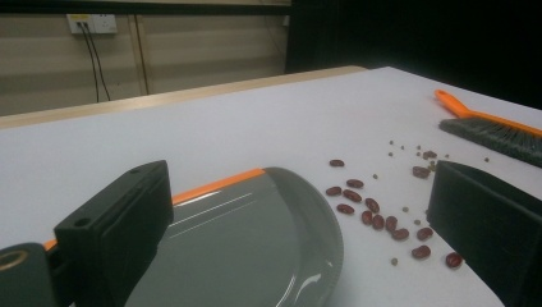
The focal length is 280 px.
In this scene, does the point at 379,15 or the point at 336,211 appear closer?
the point at 336,211

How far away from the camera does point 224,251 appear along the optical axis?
19.4cm

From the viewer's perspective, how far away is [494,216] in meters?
0.07

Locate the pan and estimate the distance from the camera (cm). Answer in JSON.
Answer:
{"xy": [256, 243], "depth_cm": 20.1}

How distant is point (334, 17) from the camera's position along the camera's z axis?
55.93 inches

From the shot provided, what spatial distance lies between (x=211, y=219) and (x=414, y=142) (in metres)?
0.28

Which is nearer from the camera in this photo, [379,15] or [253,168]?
[253,168]

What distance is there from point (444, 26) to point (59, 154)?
3.618 feet

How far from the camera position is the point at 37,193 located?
9.08 inches

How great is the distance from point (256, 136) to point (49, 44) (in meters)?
1.21

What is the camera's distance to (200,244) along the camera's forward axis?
0.20 m

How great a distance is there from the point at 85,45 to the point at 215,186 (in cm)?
126.8

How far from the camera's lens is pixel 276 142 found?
0.33 m

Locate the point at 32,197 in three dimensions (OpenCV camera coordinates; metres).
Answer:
(-0.197, 0.036, 0.227)

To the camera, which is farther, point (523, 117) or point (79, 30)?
point (79, 30)

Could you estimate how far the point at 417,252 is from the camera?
0.20 metres

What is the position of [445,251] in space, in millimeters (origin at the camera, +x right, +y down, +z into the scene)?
(132, 74, 209)

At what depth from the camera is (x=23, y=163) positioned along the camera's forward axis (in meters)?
0.26
